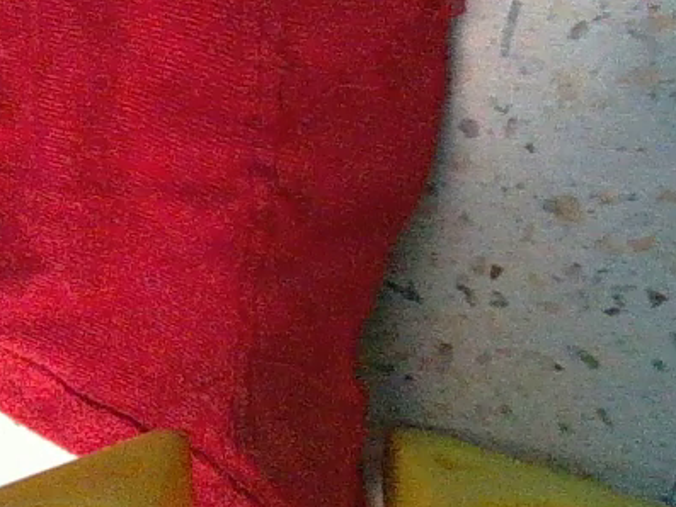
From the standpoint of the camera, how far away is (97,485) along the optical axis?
0.239 feet

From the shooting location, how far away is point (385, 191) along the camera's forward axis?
82mm

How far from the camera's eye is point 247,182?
8.8 centimetres

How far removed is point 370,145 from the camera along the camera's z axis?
81mm

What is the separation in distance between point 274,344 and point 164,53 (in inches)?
1.70

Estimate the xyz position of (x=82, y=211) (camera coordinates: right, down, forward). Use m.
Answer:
(-0.040, -0.007, 0.101)

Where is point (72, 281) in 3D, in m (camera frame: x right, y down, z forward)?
(-0.043, 0.005, 0.104)

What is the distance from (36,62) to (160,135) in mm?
25

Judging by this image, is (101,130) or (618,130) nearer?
(618,130)

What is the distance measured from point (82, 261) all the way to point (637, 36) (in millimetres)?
82

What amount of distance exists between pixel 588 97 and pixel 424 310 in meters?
0.03

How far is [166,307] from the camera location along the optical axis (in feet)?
0.33

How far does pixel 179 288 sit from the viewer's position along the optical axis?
0.10m

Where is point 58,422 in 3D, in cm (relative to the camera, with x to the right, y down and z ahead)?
(-5.0, 3.0, 11.6)

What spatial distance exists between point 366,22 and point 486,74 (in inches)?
0.59

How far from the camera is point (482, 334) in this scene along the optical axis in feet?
0.28

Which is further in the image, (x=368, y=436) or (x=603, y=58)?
(x=368, y=436)

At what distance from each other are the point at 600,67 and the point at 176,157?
0.06m

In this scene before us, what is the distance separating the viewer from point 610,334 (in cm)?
7.8

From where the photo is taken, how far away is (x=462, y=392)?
0.09m

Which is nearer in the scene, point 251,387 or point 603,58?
point 603,58
